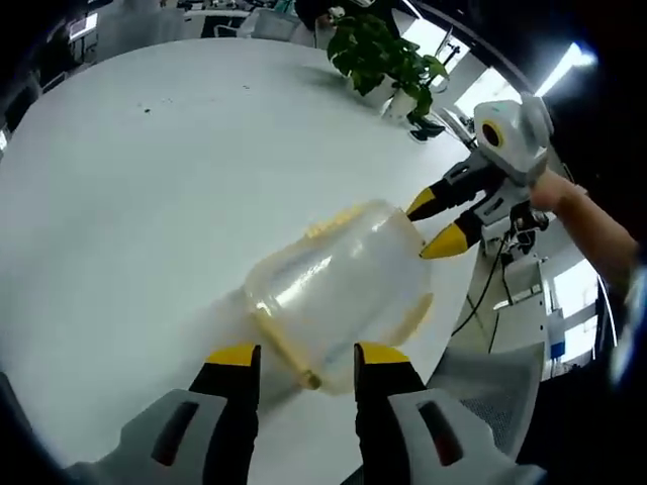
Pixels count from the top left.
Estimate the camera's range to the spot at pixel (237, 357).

8.5 centimeters

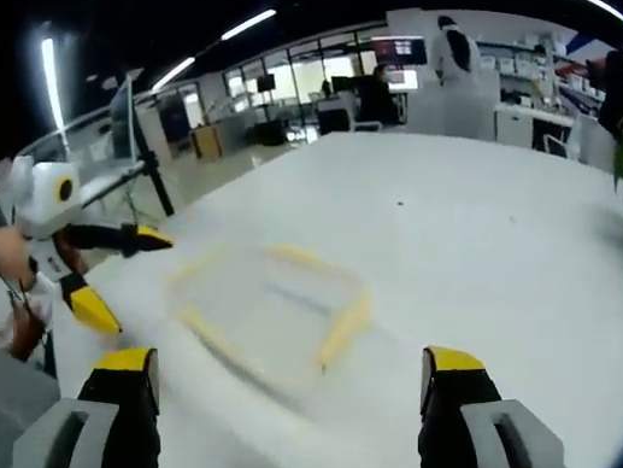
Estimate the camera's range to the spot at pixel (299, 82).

460.3 centimeters

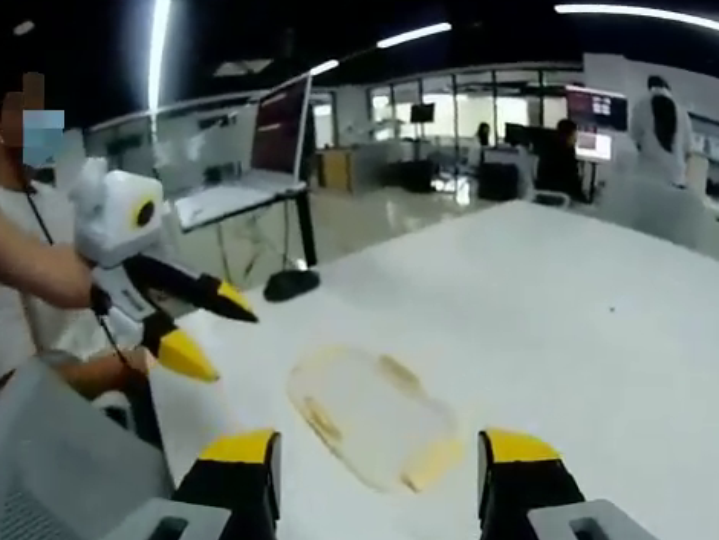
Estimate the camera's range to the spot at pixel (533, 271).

55.3 centimeters

